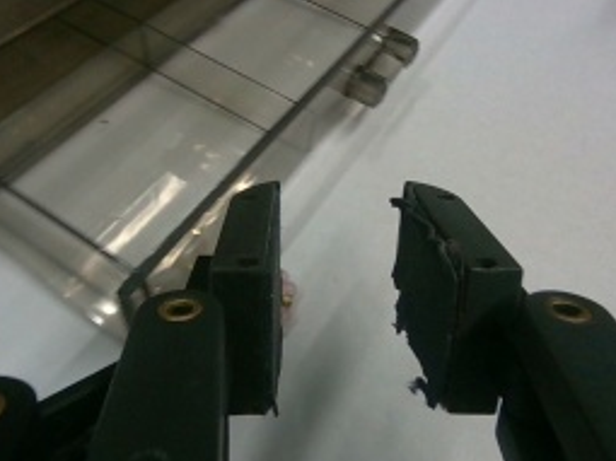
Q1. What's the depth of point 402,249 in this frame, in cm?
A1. Point 402,249 sits about 10.1 cm away.

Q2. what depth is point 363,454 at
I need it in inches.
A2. Around 4.7 in.

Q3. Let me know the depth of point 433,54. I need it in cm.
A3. I'd estimate 20.3 cm.

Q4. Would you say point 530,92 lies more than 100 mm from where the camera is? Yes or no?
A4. yes

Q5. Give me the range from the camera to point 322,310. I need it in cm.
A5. It's about 13.7 cm away.

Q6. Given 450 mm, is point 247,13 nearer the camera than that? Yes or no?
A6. yes

